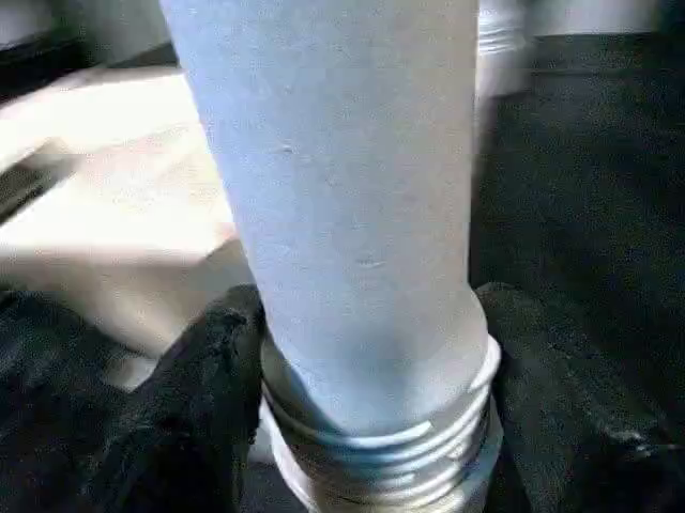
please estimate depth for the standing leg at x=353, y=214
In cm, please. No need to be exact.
6 centimetres
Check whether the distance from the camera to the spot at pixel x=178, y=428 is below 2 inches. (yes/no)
no
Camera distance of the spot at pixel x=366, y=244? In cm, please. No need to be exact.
6 centimetres
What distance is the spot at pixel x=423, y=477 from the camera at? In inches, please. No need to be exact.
3 inches
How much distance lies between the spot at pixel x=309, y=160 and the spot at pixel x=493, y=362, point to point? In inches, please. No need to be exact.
2 inches
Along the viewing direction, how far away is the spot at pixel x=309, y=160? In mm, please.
57 millimetres
